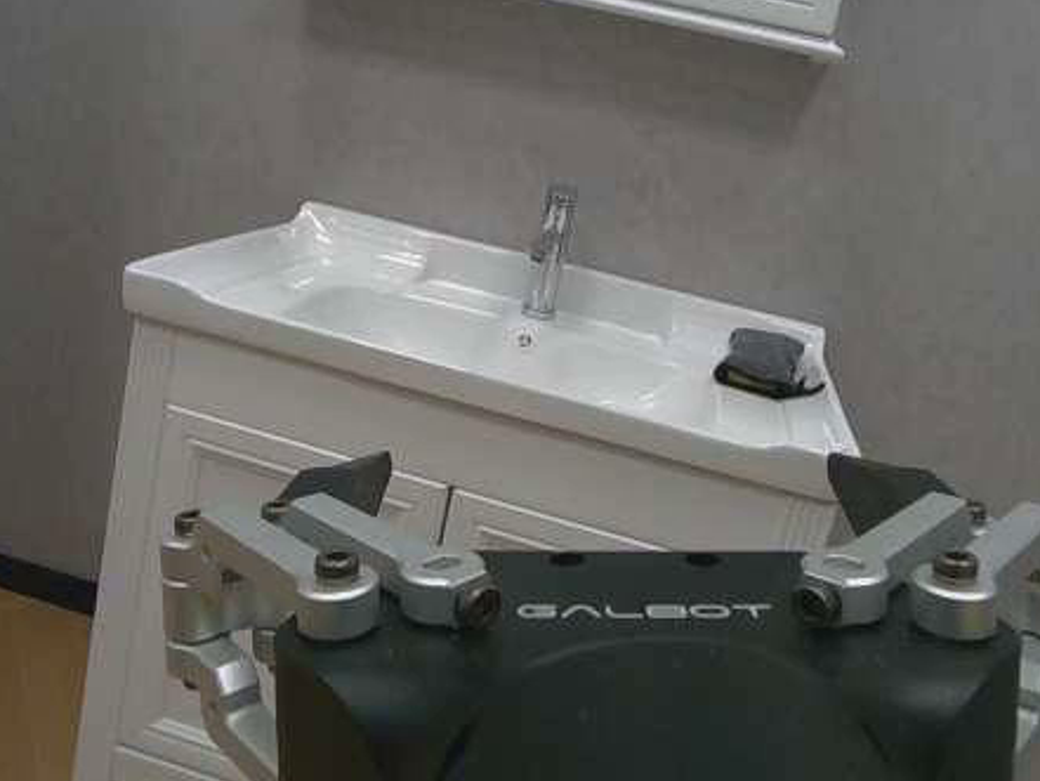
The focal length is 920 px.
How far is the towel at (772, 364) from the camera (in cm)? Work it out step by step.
Actual size ≈ 12.8 cm
Endpoints: (726, 351), (824, 379)
Apparent size = √((824 − 726)² + (379 − 351)²) = 102 px
Depth = focal length × actual size ÷ apparent size = 920 × 12.8 ÷ 102 = 115.5 cm
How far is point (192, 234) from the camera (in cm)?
145.6
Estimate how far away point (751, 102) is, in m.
1.305
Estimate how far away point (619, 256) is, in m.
1.370
